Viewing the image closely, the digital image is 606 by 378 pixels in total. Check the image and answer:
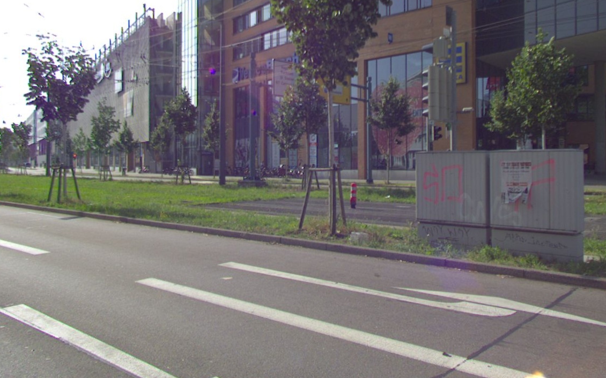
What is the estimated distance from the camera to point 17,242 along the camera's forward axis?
988cm

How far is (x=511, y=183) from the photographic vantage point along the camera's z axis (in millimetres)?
7513

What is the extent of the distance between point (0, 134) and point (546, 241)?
72324mm

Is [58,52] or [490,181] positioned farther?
[58,52]

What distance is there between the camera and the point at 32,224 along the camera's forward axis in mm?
12716

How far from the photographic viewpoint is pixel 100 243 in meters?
9.58

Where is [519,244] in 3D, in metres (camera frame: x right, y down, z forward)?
(2.98, 0.74, 7.49)

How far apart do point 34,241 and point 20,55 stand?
9592mm

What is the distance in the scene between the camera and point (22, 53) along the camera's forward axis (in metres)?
17.1

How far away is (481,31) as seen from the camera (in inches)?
644

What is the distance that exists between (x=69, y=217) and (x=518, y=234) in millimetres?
11449

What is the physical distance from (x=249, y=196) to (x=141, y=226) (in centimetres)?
1405

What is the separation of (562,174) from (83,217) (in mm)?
11293

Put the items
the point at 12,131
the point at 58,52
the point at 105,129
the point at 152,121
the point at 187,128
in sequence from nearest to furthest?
the point at 58,52 → the point at 187,128 → the point at 105,129 → the point at 12,131 → the point at 152,121

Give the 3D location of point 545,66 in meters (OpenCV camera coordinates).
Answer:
(8.89, -4.39, 19.48)

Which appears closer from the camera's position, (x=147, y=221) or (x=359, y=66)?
(x=359, y=66)

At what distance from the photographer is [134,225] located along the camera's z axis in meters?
12.1

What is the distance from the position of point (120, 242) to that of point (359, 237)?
4287 millimetres

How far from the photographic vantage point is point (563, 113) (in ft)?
65.6

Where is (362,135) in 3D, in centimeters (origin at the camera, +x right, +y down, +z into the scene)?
(523, -466, 4736)

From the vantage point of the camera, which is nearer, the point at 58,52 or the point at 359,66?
the point at 359,66

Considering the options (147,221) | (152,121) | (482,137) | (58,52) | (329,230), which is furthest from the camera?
(152,121)

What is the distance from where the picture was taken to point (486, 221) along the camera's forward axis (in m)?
7.75
